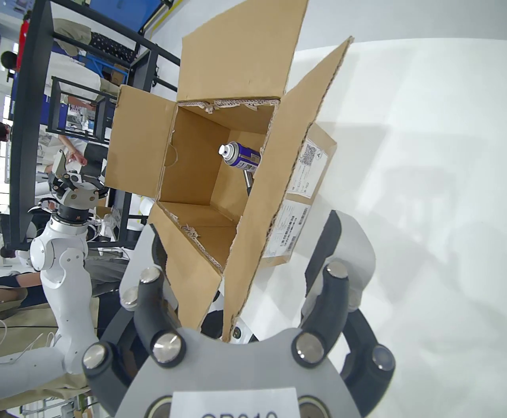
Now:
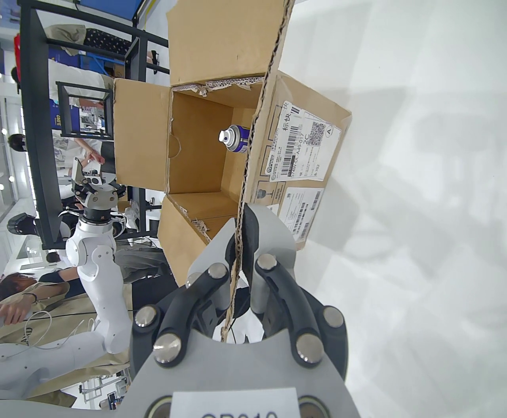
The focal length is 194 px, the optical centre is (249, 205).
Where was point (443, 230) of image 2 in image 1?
[426, 260]
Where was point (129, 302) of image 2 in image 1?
[94, 318]
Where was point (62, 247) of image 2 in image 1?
[26, 249]
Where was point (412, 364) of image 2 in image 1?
[395, 391]
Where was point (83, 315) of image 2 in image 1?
[42, 329]
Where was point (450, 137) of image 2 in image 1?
[434, 178]
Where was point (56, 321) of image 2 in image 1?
[11, 332]
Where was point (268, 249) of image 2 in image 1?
moved
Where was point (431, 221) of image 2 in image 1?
[416, 250]
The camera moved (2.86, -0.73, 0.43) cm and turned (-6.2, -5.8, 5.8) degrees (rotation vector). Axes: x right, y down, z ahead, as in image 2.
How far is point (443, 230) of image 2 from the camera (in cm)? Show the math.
In image 1: (426, 260)
Lens distortion: too large to triangulate
Estimated depth ≈ 20.4 cm
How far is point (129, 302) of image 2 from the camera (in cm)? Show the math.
In image 1: (94, 318)
Lens distortion: too large to triangulate
Estimated depth ≈ 74.7 cm
